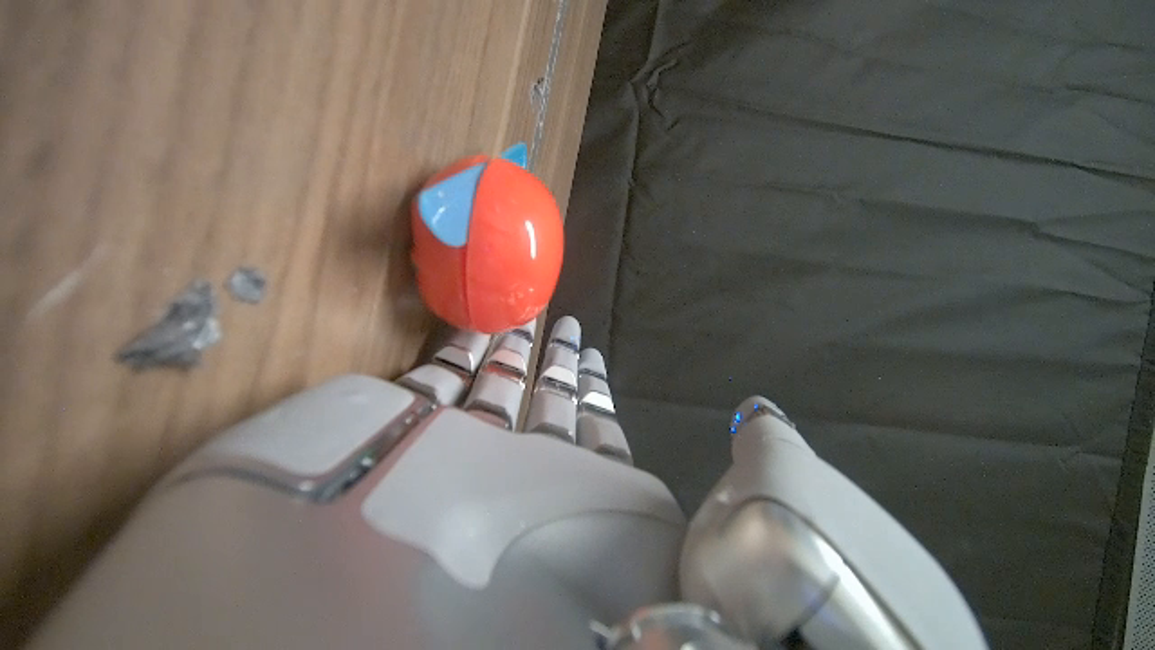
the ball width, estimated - 4.7 cm
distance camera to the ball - 11.4 cm
